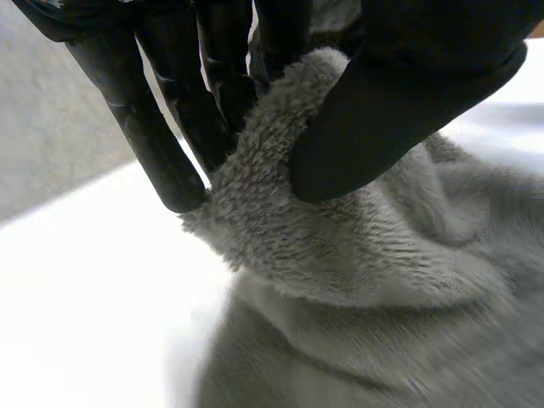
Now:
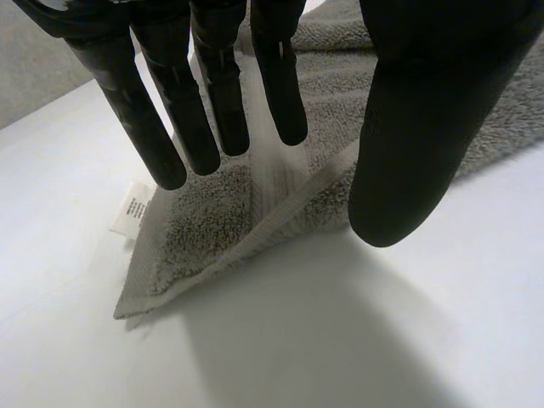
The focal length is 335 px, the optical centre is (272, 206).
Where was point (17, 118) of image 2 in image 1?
out of view
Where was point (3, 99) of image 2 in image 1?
out of view
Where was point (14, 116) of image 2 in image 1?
out of view
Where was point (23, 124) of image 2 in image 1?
out of view
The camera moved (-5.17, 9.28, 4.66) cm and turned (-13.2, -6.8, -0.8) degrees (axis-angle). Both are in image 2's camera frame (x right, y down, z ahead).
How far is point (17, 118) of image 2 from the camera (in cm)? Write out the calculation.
Match in image 1: out of view, so can't triangulate
Depth ≈ 59.4 cm
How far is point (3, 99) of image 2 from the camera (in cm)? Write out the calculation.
Match in image 1: out of view, so can't triangulate
Depth ≈ 57.5 cm
